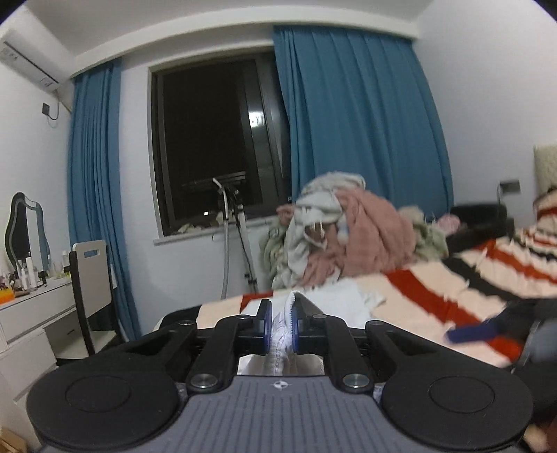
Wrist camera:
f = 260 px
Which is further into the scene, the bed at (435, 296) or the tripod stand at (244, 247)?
The tripod stand
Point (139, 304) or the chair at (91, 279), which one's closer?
The chair at (91, 279)
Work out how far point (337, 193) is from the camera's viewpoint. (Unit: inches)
52.8 inches
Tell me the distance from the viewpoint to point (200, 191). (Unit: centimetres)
182.2 centimetres
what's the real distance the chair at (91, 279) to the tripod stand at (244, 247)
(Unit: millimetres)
844 millimetres
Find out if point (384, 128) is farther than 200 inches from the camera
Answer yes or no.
No
